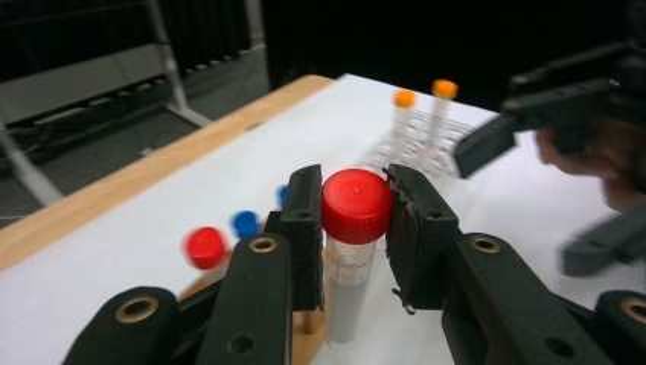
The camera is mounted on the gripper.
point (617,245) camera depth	12.6 centimetres
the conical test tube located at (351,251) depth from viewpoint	9.3 centimetres
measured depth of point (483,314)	5.6 centimetres
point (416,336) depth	26.6 centimetres
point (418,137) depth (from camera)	37.1 centimetres
